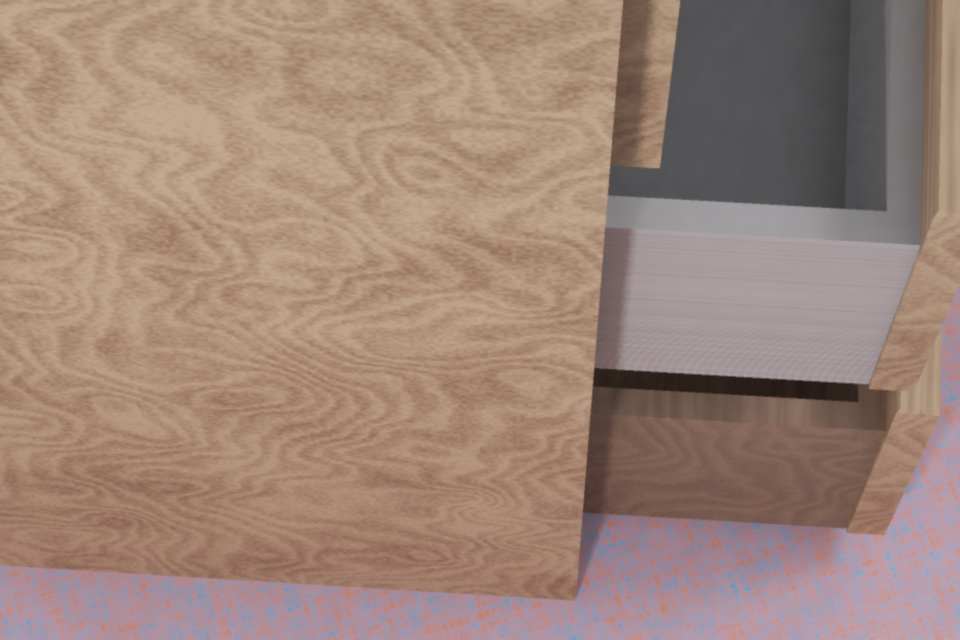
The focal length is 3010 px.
<question>Estimate the true distance between the point at (938,437) and the point at (833,587).</question>
<answer>0.062 metres</answer>
<question>Taking depth into account, what's the distance between the point at (861,257) and the point at (730,388)?</question>
<answer>0.254 metres</answer>
<question>Find the distance between the point at (928,431) and the camera.</question>
<answer>0.844 metres</answer>
<question>the depth at the point at (861,257)?</question>
<answer>0.718 metres</answer>
<question>Of the point at (292,431) and the point at (833,587), which sits deeper in the scene?</question>
<answer>the point at (833,587)</answer>
<question>Which of the two, the point at (730,388) or the point at (505,126), is further from the camera?</question>
<answer>the point at (730,388)</answer>
<question>What distance is the point at (938,437) from the camera at?</question>
<answer>0.982 metres</answer>
